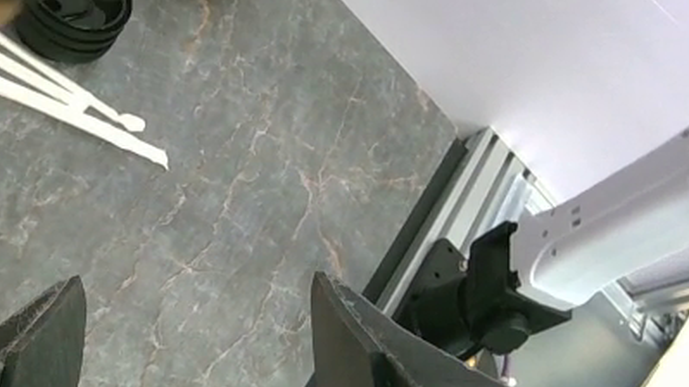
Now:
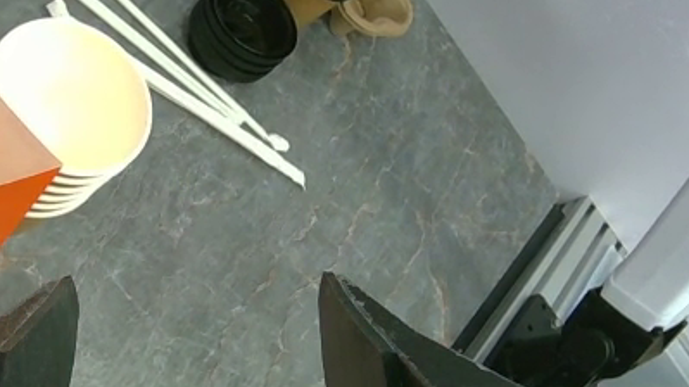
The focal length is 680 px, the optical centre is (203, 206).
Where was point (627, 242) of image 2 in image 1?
[535, 169]
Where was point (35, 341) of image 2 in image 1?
on the gripper
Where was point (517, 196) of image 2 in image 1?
[412, 138]
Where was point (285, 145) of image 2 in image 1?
[141, 125]
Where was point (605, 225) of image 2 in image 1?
[510, 154]
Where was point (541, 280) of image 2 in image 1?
[446, 223]
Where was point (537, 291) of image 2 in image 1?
[443, 235]
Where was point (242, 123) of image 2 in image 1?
[87, 108]
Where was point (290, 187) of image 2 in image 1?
[151, 169]
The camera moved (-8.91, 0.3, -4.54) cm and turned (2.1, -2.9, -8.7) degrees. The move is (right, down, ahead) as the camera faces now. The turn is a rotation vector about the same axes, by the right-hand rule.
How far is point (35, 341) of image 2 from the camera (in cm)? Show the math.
Match in image 1: it moves with the camera, so can't triangulate
Estimated depth ≈ 11.4 cm
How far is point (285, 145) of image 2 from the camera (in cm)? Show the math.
Match in image 1: (141, 125)
Lens distortion: small
With the camera's turn undone = (141, 125) rotated by (-2.1, 2.9, 8.7) degrees = (187, 145)
Parallax in x = 187 − 285 = -98 px
Pixels from centre = 187 − 203 = -16 px
Depth = (focal length × move right − pixels from centre × move ahead) / parallax = (680 × (-8.91) − (-16) × (-4.54)) / (-98) = (-6058.8 − 72.64) / (-98) = -6131.44 / (-98) = 62.6 cm
